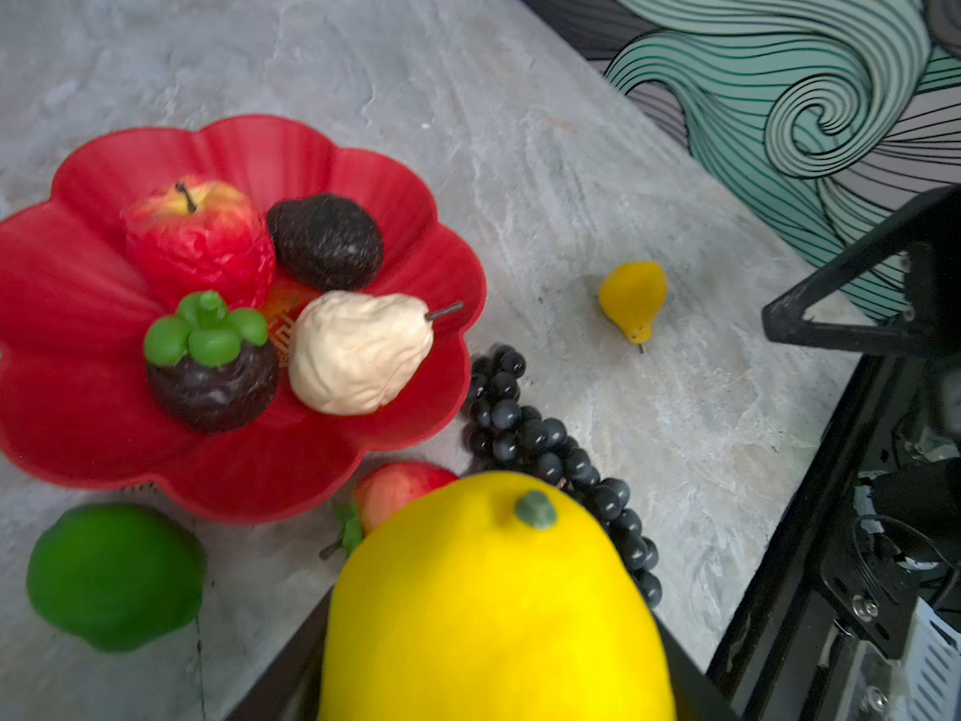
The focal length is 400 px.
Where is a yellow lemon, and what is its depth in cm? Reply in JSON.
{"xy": [490, 619], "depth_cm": 5.6}
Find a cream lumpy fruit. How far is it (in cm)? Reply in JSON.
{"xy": [361, 349], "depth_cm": 20.2}
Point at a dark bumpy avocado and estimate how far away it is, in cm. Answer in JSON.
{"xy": [325, 234], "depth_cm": 24.6}
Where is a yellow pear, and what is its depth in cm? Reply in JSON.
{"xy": [634, 289], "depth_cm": 31.5}
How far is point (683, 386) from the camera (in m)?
0.345
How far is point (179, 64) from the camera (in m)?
0.354
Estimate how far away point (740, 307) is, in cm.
41.3
